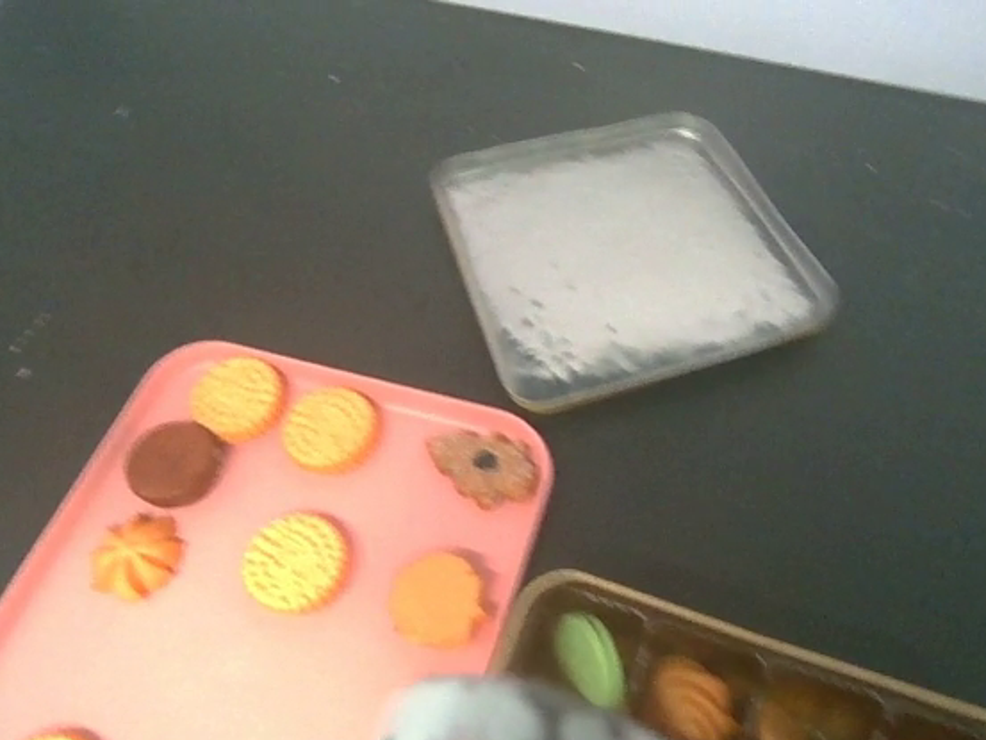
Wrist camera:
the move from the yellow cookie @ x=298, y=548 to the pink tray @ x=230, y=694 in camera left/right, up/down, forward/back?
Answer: left: 2 cm; down: 6 cm; back: 2 cm
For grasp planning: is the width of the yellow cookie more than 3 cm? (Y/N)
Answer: Y
